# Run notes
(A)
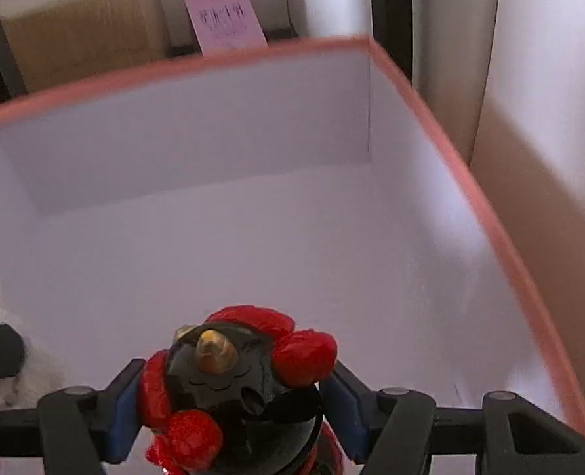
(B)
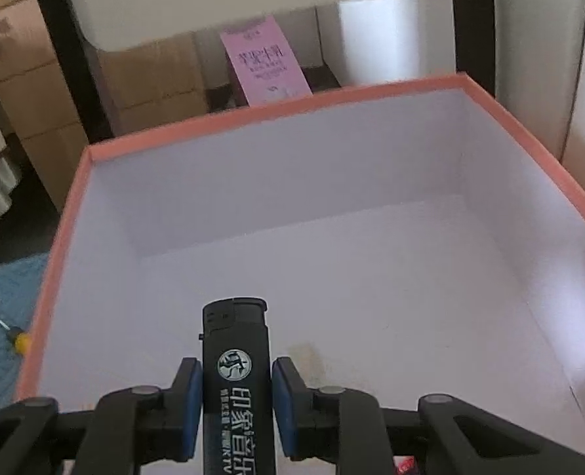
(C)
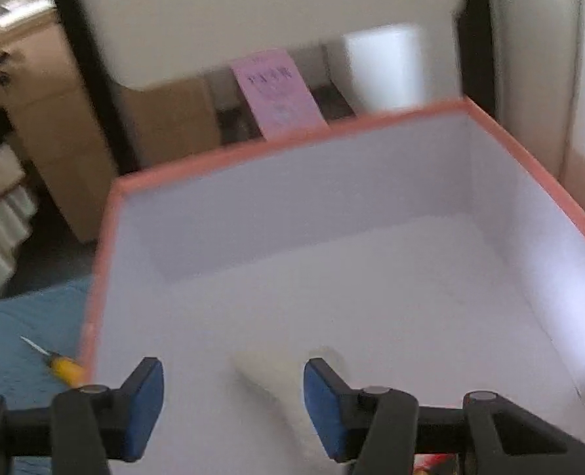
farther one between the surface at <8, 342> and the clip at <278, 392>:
The surface at <8, 342>
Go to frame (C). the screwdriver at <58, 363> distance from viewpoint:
36.3cm
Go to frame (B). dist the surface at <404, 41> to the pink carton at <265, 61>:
53.6cm
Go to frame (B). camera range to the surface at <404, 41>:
69.2cm
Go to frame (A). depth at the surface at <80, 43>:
82.9cm
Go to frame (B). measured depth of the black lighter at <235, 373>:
12.4cm
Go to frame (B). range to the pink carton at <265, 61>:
115.4cm
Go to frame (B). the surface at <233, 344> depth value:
12.9cm
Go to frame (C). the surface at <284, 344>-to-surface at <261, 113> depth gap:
80.1cm
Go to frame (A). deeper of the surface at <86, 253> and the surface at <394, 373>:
The surface at <86, 253>
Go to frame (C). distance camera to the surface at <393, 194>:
42.1cm
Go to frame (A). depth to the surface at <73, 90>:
32.2cm
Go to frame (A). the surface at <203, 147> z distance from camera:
37.5cm
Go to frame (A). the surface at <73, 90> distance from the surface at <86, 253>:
12.8cm
